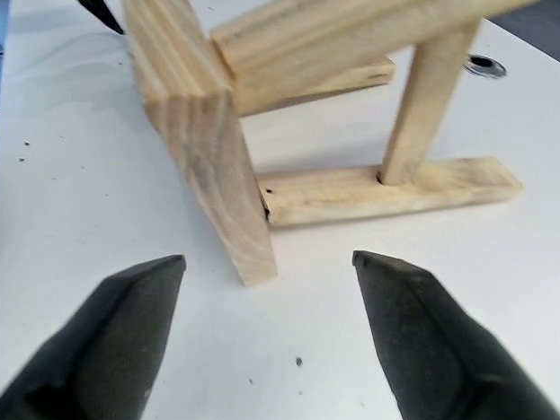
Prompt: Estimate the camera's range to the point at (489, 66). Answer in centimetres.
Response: 34.3 centimetres

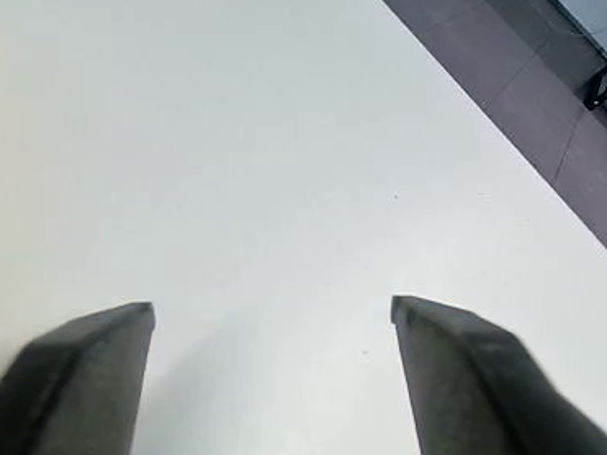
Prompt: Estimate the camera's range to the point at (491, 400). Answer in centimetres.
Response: 6.4 centimetres

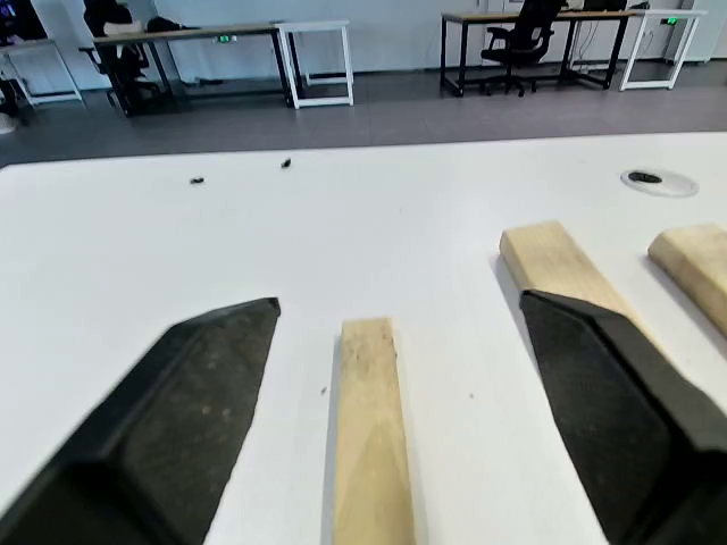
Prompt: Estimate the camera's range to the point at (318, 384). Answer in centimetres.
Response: 18.0 centimetres

